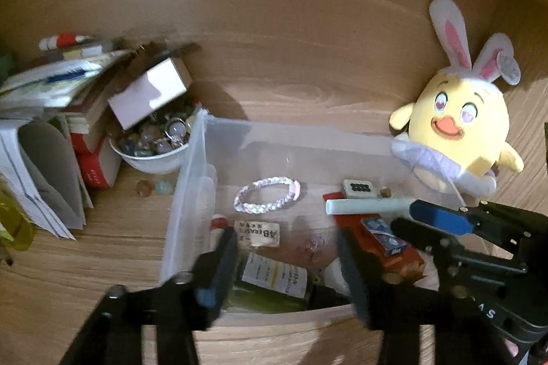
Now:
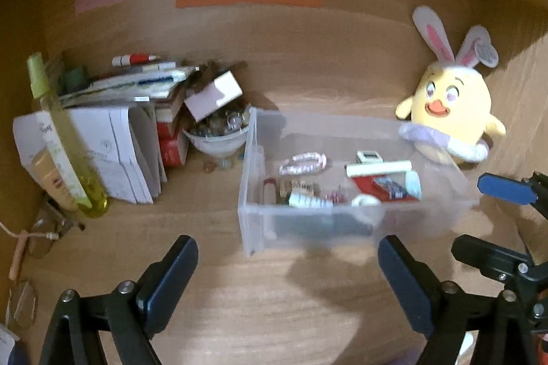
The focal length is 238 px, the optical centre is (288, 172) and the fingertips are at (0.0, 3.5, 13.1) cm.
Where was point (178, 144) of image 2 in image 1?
[102, 160]
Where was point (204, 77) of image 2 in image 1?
[132, 68]
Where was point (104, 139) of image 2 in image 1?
[4, 165]
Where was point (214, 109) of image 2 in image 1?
[147, 113]
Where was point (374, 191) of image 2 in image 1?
[363, 238]
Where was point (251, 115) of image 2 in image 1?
[195, 125]
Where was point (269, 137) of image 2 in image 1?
[223, 152]
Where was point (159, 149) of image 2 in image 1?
[78, 168]
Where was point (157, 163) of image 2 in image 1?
[77, 187]
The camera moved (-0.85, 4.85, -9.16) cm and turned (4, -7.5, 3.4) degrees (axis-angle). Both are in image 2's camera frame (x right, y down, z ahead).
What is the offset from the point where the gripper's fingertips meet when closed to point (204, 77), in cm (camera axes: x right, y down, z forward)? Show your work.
Same point in image 1: (132, 68)
Lens distortion: too large to triangulate
Depth by eye ≈ 26.2 cm
Right of the camera ≈ -10.3 cm
Down from the camera ≈ -11.7 cm
From the fingertips = (right, down, depth) - fingertips = (-10.3, -11.7, 26.2) - (0.0, 3.5, 13.1) = (-10.3, -15.2, 13.1) cm
Between the fingers? no
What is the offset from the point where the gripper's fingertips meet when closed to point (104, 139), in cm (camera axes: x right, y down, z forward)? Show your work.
Same point in image 1: (4, 165)
Lens distortion: too large to triangulate
Depth by eye ≈ 19.7 cm
Right of the camera ≈ -19.8 cm
Down from the camera ≈ -3.5 cm
From the fingertips = (right, down, depth) - fingertips = (-19.8, -3.5, 19.7) - (0.0, 3.5, 13.1) = (-19.8, -7.0, 6.6) cm
Between the fingers? no
